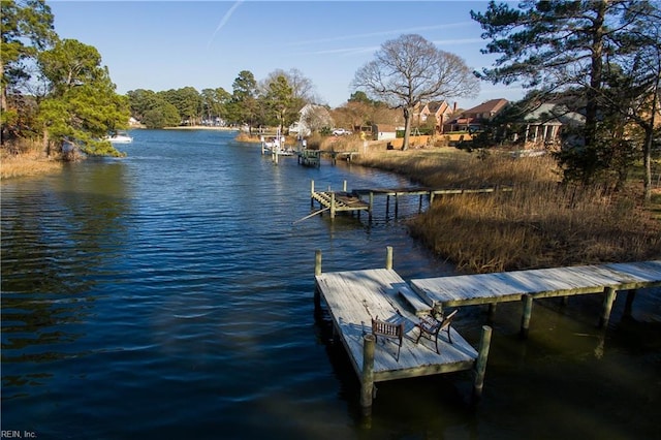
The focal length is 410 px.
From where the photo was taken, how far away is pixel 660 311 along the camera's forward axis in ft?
38.7

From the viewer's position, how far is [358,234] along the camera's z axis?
1966 centimetres

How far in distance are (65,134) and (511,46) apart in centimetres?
3697

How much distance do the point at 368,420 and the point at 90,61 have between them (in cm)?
4279

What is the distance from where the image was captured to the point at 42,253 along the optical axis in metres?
15.3

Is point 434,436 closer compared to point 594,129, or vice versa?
point 434,436

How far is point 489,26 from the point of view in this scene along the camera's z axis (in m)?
20.2

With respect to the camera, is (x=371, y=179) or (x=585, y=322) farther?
(x=371, y=179)

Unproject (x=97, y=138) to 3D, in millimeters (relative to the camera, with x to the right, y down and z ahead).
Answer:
(-23011, -8010, 40938)

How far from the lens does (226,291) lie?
41.1 ft

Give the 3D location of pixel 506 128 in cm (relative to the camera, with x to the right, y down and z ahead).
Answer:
(879, -456, 2067)

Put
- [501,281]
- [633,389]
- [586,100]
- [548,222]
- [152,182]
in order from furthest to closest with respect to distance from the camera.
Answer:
[152,182] → [586,100] → [548,222] → [501,281] → [633,389]

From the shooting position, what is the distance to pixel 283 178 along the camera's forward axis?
1505 inches

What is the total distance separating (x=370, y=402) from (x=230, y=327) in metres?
4.45

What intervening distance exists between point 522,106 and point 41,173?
35306 millimetres

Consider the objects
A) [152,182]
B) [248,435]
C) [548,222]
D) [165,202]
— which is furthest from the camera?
[152,182]

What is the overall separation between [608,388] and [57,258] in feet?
55.2

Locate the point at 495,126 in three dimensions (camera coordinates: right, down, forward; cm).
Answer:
(830, -471, 2088)

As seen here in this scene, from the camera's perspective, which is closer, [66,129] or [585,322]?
[585,322]

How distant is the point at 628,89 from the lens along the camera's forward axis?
57.4 ft

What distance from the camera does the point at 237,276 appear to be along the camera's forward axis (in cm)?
1374

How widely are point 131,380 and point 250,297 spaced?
426 cm

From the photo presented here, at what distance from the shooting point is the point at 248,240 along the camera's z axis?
17.9 metres
